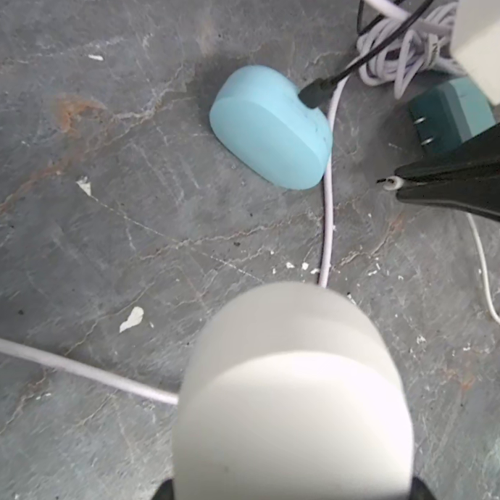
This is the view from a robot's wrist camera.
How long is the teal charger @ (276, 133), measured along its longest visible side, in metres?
0.058 metres
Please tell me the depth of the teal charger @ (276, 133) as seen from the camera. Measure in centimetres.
21.1 centimetres
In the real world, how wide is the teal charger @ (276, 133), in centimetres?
3.8 centimetres
